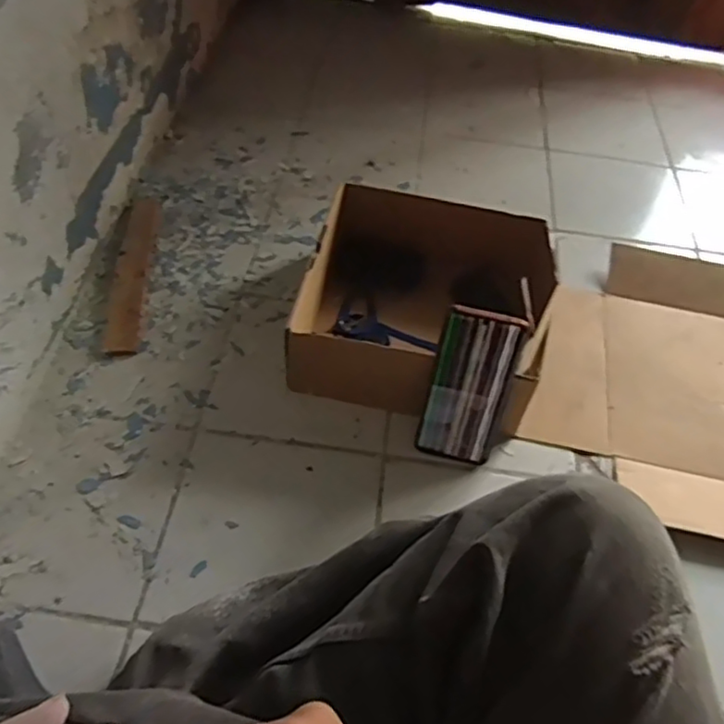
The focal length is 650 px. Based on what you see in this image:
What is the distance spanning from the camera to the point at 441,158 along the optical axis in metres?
1.039

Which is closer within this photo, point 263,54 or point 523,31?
point 263,54

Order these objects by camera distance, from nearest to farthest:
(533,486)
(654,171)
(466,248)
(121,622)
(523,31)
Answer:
(533,486) → (121,622) → (466,248) → (654,171) → (523,31)

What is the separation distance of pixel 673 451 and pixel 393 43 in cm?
93.2

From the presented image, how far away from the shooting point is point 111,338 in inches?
29.83

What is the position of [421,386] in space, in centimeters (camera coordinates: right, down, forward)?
(6.1, 2.5, 67.4)

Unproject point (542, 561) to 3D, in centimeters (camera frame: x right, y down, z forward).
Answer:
(10.9, 12.1, 39.8)

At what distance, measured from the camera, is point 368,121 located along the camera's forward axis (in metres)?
1.074

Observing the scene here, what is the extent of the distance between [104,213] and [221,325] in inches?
8.79

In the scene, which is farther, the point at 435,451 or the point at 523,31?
the point at 523,31

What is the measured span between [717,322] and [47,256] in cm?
80.4

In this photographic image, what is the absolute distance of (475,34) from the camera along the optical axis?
1.296m

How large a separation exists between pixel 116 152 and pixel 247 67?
1.271 feet

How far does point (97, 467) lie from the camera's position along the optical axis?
655 mm

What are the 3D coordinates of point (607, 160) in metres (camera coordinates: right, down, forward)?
(0.397, -0.327, 1.067)

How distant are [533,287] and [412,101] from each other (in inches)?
19.92

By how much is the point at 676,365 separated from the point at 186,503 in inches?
22.73

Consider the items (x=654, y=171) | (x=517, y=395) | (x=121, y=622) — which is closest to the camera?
(x=121, y=622)

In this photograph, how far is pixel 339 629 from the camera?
0.439 m

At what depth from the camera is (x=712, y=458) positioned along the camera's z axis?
2.352ft

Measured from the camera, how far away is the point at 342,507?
64.7 centimetres

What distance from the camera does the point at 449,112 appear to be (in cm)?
112.2

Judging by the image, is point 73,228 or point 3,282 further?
point 73,228
